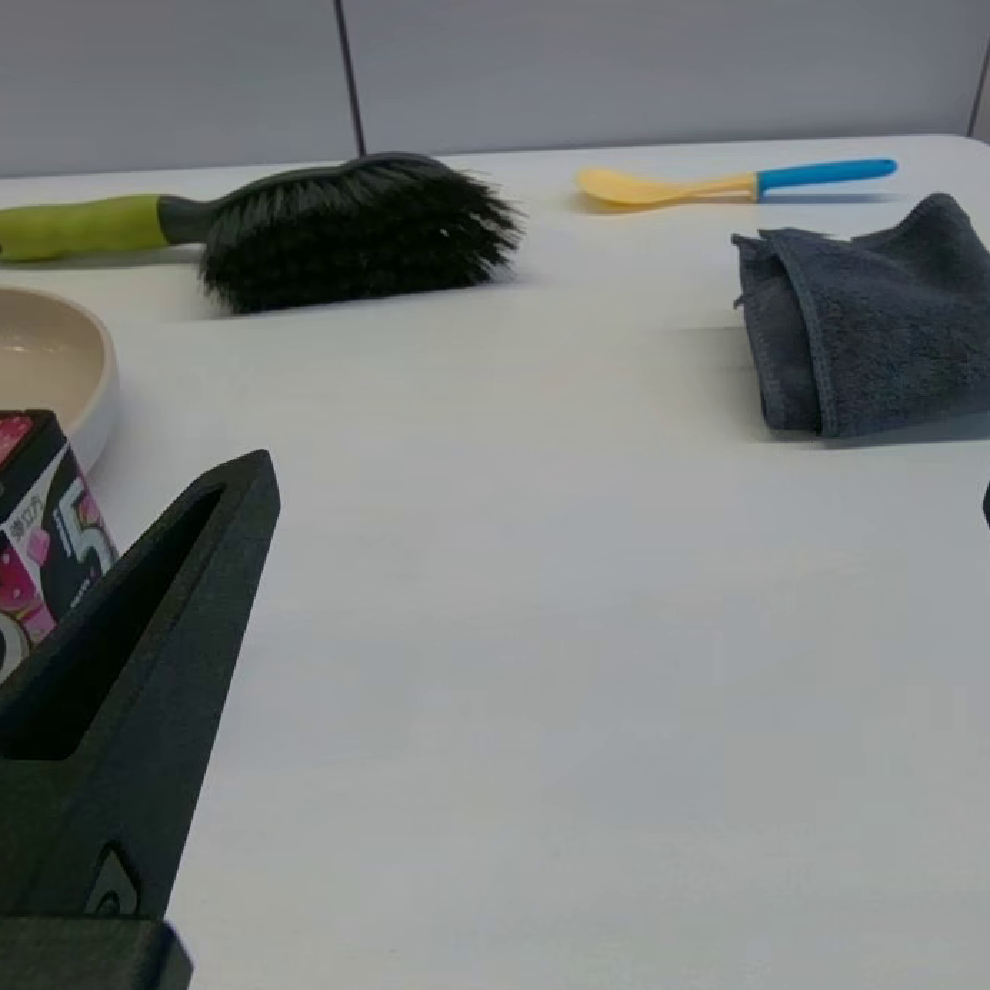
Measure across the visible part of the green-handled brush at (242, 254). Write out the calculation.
Real size ≈ 6.1 cm
Edges: (235, 191), (250, 312)
Size in the image = √((250 − 235)² + (312 − 191)²) = 122 px
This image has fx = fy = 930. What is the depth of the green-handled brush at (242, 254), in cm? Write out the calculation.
Distance = focal length × real size ÷ size in the image = 930 × 6.1 ÷ 122 = 46.5 cm
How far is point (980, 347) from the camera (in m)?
0.341
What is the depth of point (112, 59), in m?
0.588
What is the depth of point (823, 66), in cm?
57.9
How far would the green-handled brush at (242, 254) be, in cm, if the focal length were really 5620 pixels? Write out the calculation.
Distance = focal length × real size ÷ size in the image = 5620 × 6.1 ÷ 122 = 281.0 cm
